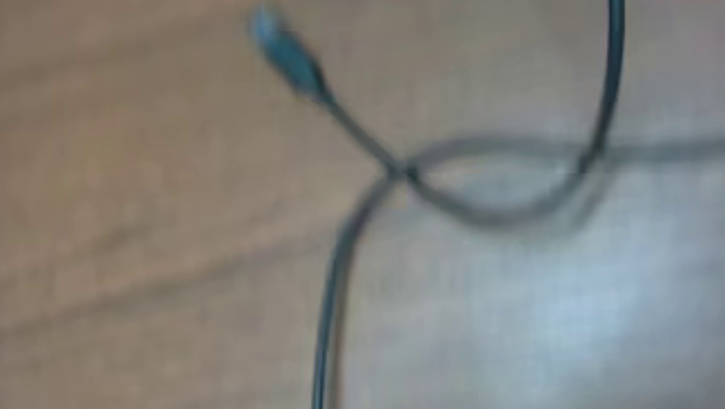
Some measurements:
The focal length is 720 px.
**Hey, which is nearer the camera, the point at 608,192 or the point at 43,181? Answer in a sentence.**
Looking at the point at 608,192 and the point at 43,181, the camera sits closer to the point at 608,192.

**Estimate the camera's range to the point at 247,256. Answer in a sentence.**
The depth of the point at 247,256 is 290 mm.

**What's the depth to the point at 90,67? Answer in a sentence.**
The point at 90,67 sits 339 mm from the camera.

